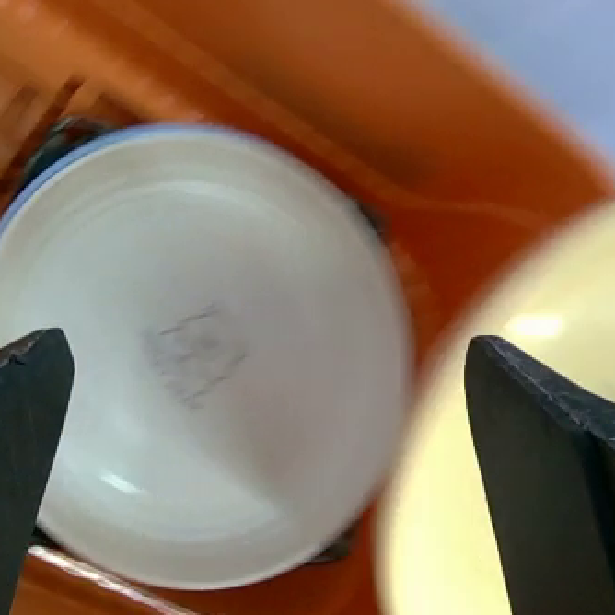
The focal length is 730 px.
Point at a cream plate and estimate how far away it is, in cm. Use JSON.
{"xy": [190, 409], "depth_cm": 31.6}
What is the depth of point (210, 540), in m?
0.306
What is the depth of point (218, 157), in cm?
32.6
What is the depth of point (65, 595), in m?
0.297
